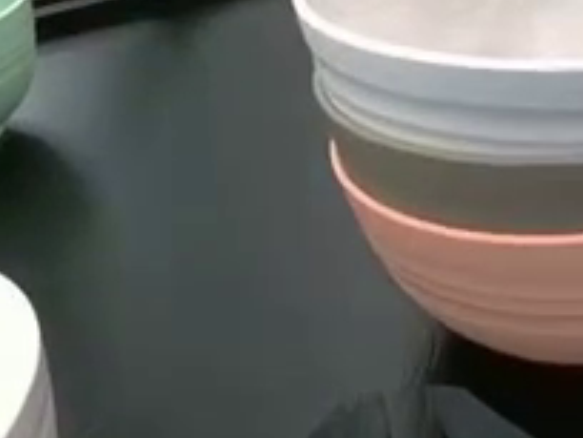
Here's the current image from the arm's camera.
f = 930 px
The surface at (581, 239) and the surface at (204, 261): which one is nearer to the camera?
Looks like the surface at (581, 239).
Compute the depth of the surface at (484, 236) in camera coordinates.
0.23 m from the camera.
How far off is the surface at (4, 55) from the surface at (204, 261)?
~0.21 m
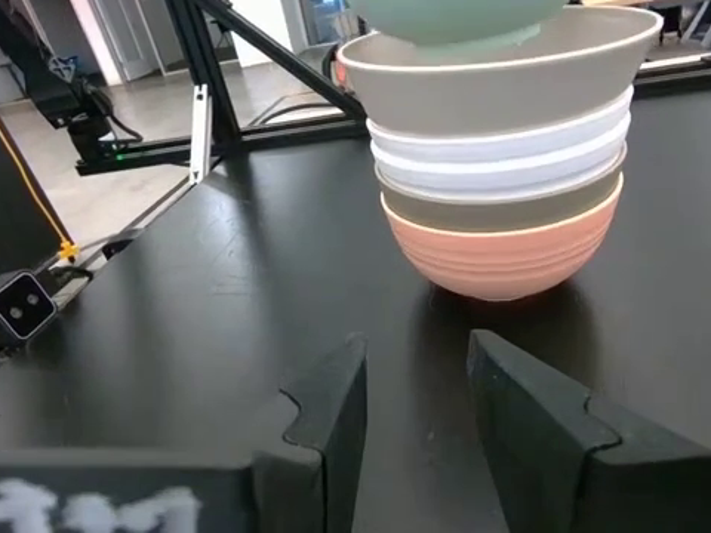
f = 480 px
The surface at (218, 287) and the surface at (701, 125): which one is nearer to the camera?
Looks like the surface at (218, 287).
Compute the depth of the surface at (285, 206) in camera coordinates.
0.54 m from the camera.
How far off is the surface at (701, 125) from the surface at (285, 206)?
~0.45 m
